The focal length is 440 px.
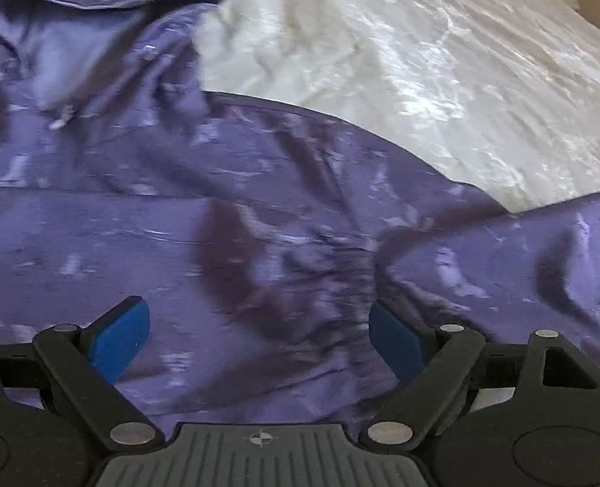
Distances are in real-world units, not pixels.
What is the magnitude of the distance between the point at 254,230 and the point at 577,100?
18.48 inches

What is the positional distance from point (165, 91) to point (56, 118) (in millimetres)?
74

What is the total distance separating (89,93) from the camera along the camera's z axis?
25.8 centimetres

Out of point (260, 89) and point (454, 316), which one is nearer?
point (454, 316)

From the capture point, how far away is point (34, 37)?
26.6 centimetres

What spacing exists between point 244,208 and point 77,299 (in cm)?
10.1

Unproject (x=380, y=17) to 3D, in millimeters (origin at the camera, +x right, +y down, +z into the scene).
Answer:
(97, -252, 443)

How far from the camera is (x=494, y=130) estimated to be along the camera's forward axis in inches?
14.30

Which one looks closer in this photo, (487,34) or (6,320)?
(6,320)

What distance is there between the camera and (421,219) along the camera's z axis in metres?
0.273

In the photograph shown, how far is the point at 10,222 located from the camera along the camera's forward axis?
19.1 centimetres

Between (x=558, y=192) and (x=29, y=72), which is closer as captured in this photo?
(x=29, y=72)

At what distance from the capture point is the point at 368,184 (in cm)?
27.7

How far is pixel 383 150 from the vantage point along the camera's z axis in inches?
11.88

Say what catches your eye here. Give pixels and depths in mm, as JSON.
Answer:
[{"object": "white bed", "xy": [382, 20], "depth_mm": 439}, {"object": "purple patterned hoodie", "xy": [78, 213], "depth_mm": 208}]

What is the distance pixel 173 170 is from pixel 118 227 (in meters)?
0.050

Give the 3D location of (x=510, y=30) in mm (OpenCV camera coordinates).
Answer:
(317, -302, 535)

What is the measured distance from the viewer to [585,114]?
17.17 inches
